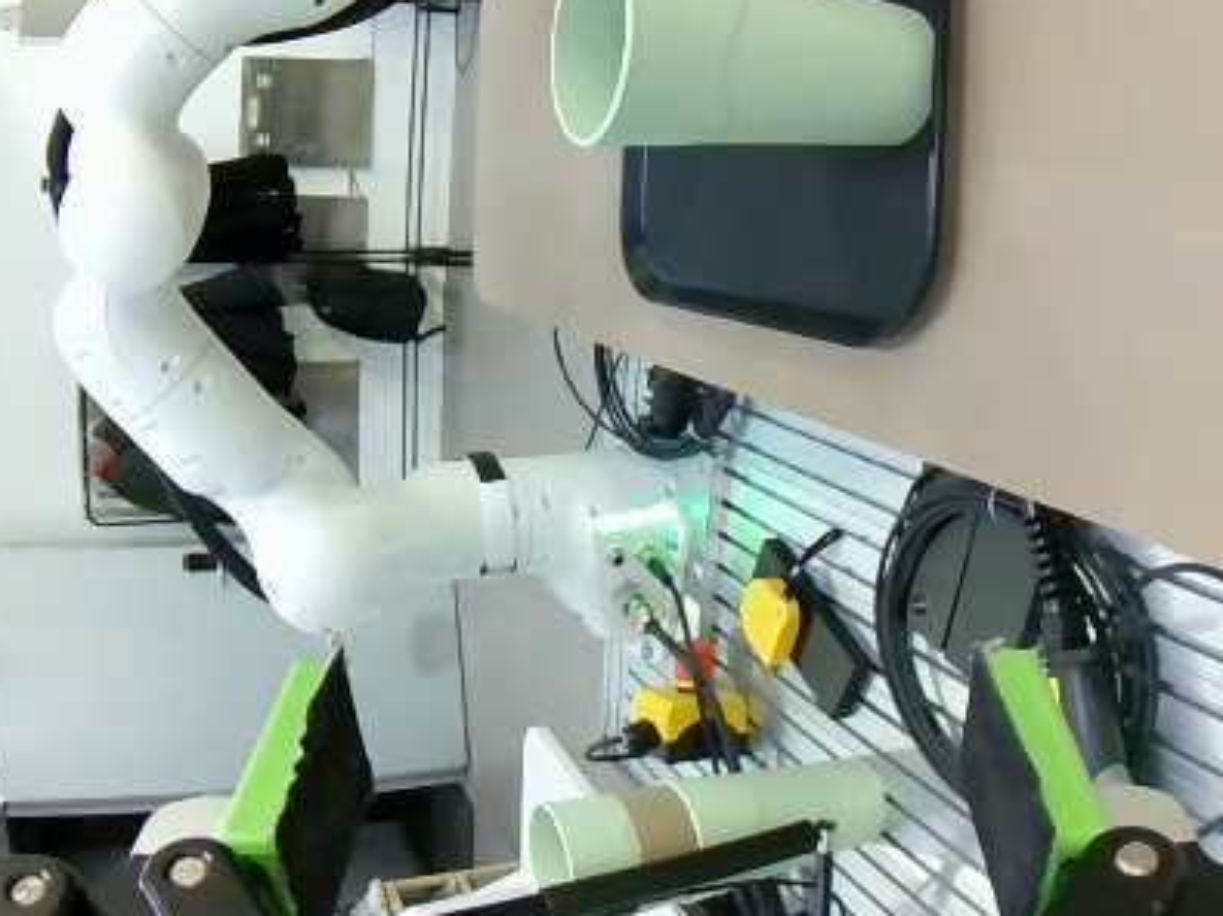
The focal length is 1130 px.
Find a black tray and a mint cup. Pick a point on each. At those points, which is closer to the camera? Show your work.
Black tray: at (809, 239), depth ~ 58.9 cm
Mint cup: at (679, 51), depth ~ 41.9 cm
Depths: 41.9 < 58.9
Answer: mint cup
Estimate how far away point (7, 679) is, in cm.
378.9
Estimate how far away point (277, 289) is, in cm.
395.9
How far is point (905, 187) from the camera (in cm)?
51.2
